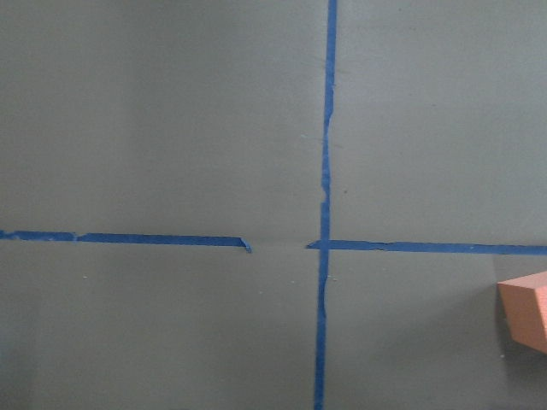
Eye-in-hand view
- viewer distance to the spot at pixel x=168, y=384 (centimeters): 41
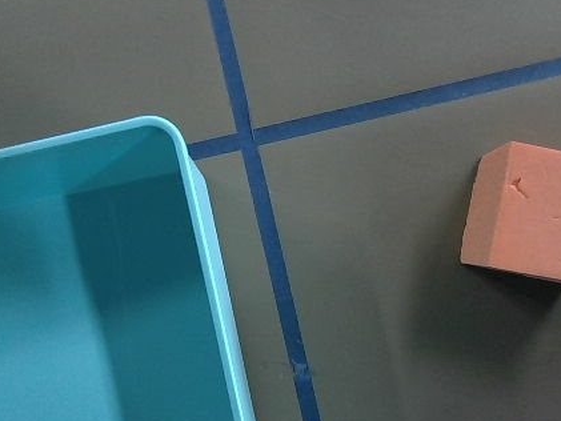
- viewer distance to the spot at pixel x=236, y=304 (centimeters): 36
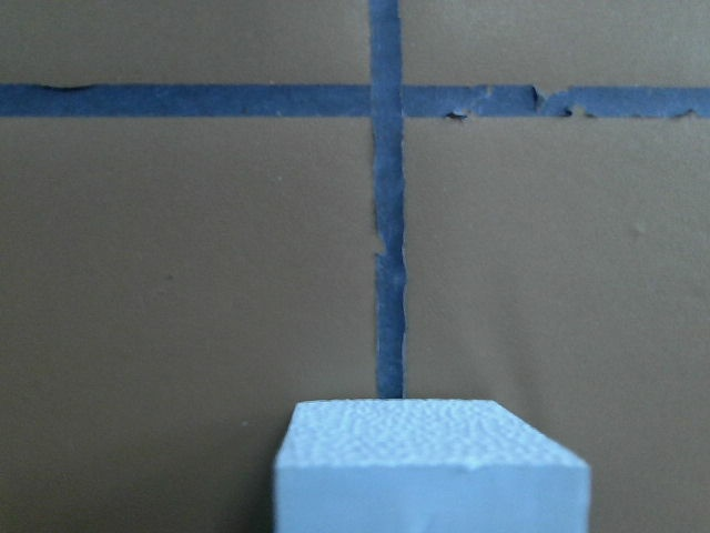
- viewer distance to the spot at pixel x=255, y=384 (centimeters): 16
